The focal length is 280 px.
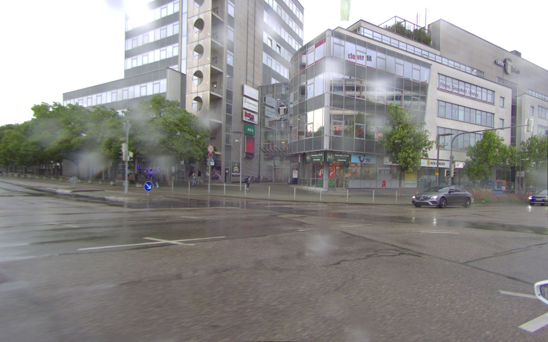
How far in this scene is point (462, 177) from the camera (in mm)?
45416

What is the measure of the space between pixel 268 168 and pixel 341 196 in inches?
1350

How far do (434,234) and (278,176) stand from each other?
4835 centimetres

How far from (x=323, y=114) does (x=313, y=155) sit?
4.45 metres

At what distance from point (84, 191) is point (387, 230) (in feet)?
63.4

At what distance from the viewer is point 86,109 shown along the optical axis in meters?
47.9

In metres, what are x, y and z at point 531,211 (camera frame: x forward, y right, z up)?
(14.03, 12.74, -1.87)

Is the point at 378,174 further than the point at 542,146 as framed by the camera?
No

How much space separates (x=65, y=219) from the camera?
8364mm

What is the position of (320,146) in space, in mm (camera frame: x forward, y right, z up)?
(29300, 4665, 2639)

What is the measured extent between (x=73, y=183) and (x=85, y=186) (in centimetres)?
208

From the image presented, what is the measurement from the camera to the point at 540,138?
46407mm

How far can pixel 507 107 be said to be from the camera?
160 feet

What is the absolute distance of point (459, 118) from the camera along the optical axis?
136ft

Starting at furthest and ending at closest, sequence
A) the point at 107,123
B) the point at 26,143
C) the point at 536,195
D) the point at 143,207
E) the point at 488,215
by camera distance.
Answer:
the point at 26,143, the point at 107,123, the point at 536,195, the point at 143,207, the point at 488,215

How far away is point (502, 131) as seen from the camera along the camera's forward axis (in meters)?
47.9

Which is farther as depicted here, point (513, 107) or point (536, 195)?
point (513, 107)

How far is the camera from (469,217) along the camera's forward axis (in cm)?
1129

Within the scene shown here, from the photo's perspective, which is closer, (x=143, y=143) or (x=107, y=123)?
(x=143, y=143)

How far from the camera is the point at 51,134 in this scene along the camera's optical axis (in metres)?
43.7

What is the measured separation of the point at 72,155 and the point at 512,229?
56527mm

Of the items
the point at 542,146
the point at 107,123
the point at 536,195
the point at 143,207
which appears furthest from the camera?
the point at 542,146

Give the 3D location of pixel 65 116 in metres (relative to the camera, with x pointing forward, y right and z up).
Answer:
(43.41, -32.55, 8.32)
